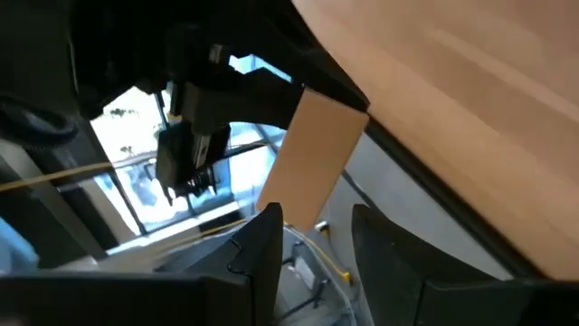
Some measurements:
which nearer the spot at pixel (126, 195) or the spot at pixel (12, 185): spot at pixel (12, 185)
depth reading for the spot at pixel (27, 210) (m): 3.4
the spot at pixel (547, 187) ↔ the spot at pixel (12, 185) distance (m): 4.4
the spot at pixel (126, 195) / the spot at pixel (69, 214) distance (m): 0.7
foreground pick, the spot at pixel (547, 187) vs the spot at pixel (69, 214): spot at pixel (547, 187)
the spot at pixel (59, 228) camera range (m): 3.7
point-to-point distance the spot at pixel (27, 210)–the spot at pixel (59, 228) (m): 0.4
